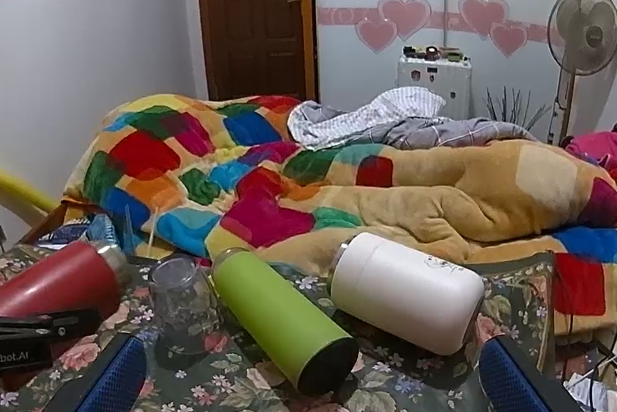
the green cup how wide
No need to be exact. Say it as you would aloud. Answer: Sixty millimetres.
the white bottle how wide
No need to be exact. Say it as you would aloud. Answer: Seventy-eight millimetres.
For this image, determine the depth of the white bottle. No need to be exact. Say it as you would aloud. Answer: Three hundred thirty millimetres.
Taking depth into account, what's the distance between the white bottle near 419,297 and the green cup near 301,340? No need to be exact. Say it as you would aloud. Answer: One hundred seven millimetres.
